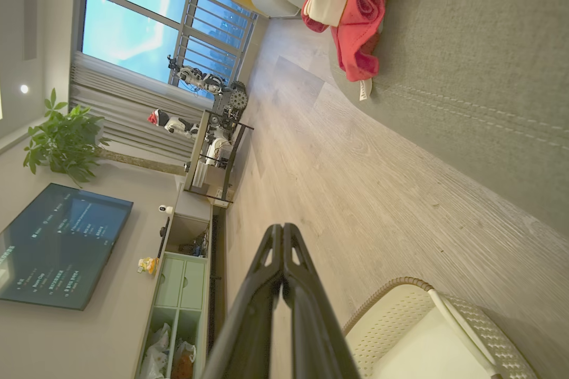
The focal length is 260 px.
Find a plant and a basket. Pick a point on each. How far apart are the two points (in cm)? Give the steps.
Plant: at (65, 140), depth ≈ 302.7 cm
Basket: at (397, 321), depth ≈ 48.8 cm
Offset in the image plane ≈ 285.2 cm
Depth offset = 302.7 - 48.8 = 253.9 cm
Straight-line distance = sqrt(offset in the image plane^2 + depth offset^2) = sqrt(285.2^2 + 253.9^2) = 381.8 cm
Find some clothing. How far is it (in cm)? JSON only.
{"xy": [358, 39], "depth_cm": 27.9}
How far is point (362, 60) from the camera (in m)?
0.29
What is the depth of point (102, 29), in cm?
329.7
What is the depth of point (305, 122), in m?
1.38
